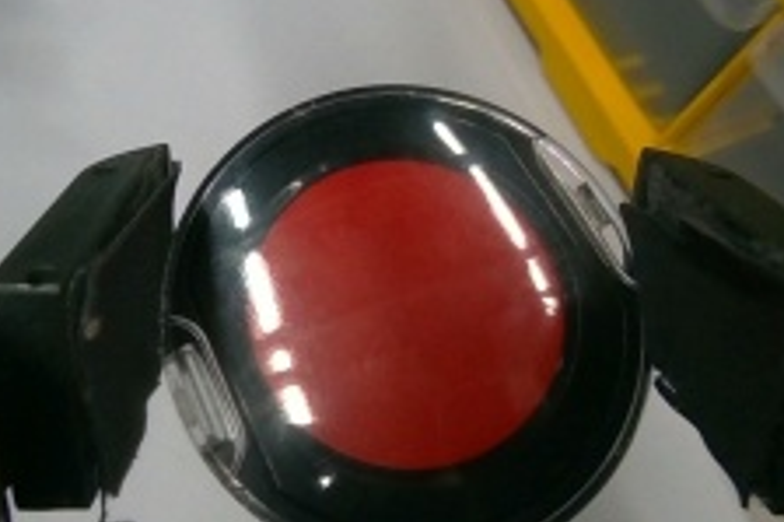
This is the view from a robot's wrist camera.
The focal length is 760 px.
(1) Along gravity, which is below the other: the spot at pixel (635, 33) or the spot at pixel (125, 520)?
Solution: the spot at pixel (125, 520)
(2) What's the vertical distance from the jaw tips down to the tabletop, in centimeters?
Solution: roughly 16.6 cm
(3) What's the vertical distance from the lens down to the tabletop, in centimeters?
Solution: roughly 26.5 cm
